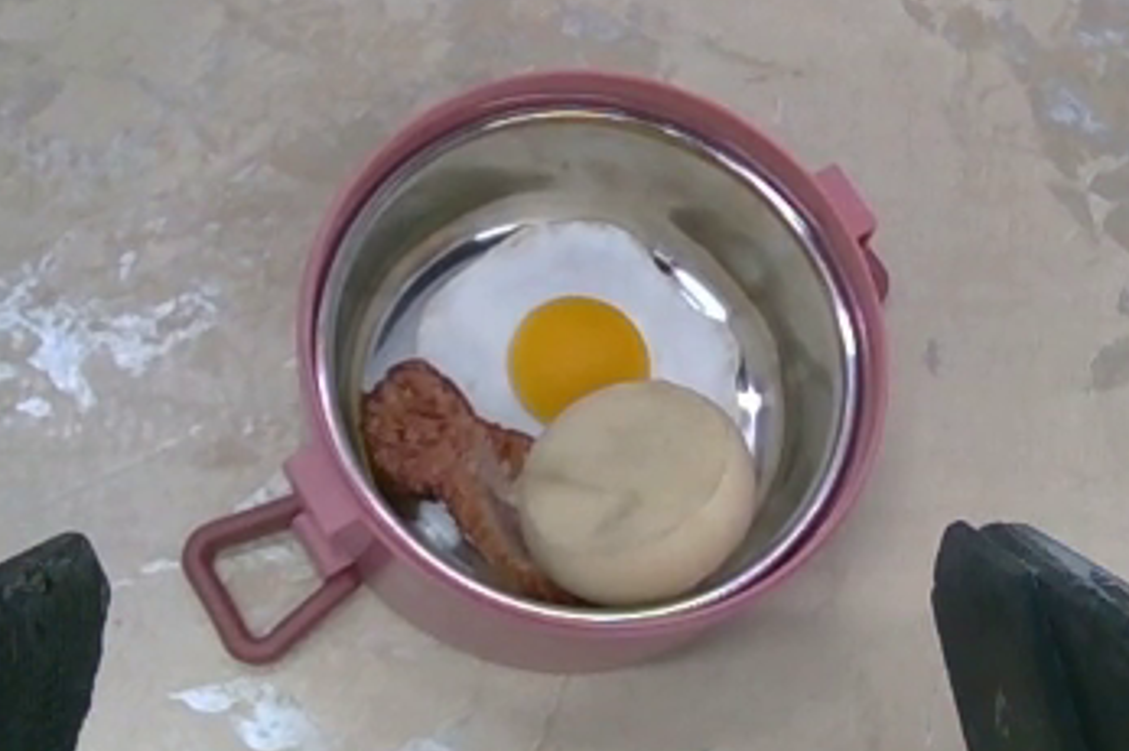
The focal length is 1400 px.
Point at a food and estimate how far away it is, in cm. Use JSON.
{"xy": [632, 499], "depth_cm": 33.1}
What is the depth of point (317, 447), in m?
0.325
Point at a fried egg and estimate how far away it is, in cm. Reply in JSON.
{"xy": [564, 320], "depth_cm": 39.3}
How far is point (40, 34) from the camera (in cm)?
41.0
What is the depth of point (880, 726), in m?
0.383
